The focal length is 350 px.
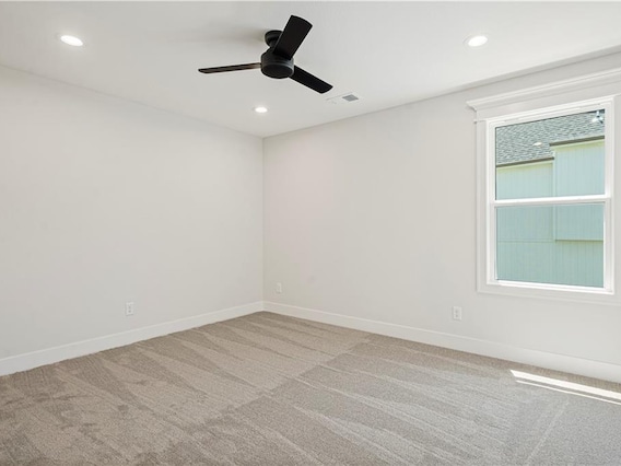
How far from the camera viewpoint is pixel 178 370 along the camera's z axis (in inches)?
120

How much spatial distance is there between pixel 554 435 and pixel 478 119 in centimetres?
261

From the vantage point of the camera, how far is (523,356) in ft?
10.00

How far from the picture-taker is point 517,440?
197 cm

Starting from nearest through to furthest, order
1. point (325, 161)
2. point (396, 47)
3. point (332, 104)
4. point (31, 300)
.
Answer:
point (396, 47) → point (31, 300) → point (332, 104) → point (325, 161)

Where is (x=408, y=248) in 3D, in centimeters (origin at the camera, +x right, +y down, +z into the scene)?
(108, 17, 378)

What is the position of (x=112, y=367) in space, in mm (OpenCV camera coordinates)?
(-1752, 1185, 3145)

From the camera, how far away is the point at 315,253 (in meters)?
4.66

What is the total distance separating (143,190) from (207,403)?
248cm

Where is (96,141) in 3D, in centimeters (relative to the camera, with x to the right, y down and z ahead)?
(-214, -92, 357)

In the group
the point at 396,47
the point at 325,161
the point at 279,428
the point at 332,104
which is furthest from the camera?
the point at 325,161

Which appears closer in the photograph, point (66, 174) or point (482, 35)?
point (482, 35)

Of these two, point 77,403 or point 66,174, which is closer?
point 77,403

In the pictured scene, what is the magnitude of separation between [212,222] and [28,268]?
1.94 metres

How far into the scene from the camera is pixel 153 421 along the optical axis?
2248 millimetres

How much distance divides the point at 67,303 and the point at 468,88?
4358mm

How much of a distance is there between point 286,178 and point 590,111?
11.3 feet

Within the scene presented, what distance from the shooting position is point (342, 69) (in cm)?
297

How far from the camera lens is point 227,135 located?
4.79m

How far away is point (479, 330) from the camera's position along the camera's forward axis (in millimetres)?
3305

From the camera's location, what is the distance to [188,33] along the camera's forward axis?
2.46m

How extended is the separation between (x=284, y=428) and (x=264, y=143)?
405cm
